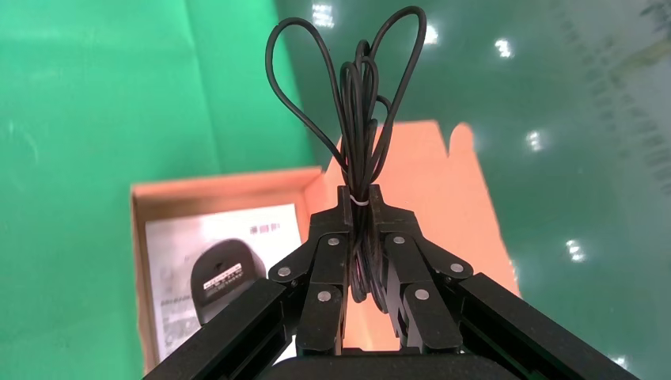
Estimate depth: the point at column 282, row 188.
Answer:
0.377 m
Where along the depth axis is the mouse at pixel column 222, row 275, counting from the camera?
Answer:
0.317 m
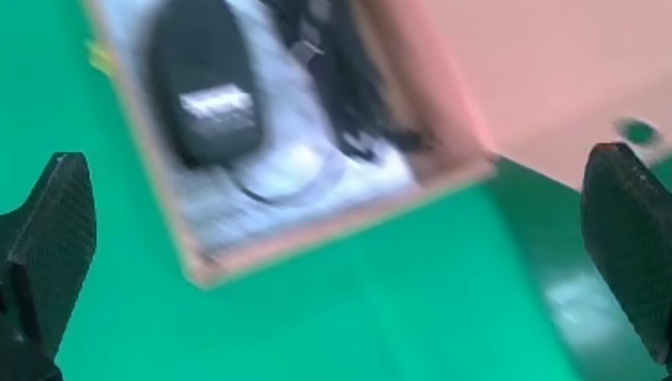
Estimate depth: the point at column 285, row 217.
Answer:
0.455 m
Where along the depth axis is the mouse at pixel column 204, row 76, counting from the camera?
Answer:
0.427 m
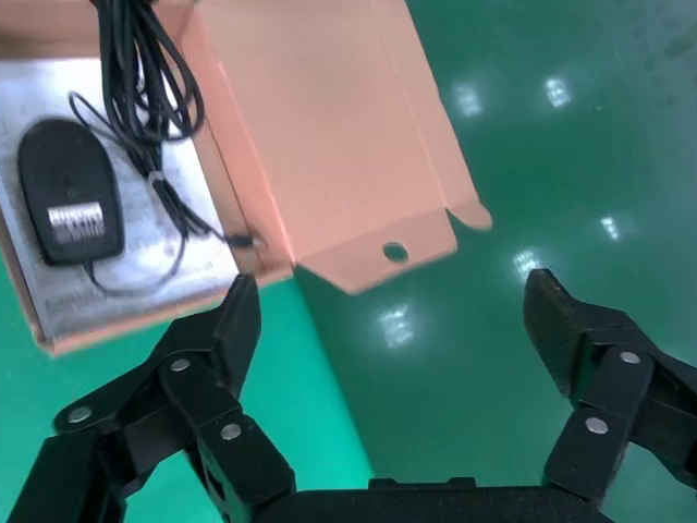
Estimate depth: the box lid at pixel column 322, row 120.
Answer:
0.425 m
Where along the depth axis is the point at column 14, row 397, counting from the camera?
Answer:
0.317 m
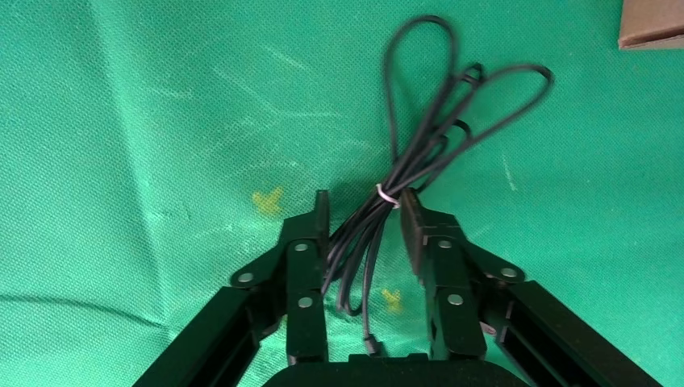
Estimate depth: the point at column 42, row 319.
Answer:
0.151 m
Where along the depth axis is the point at column 583, row 315, counting from the camera?
Answer:
0.214 m
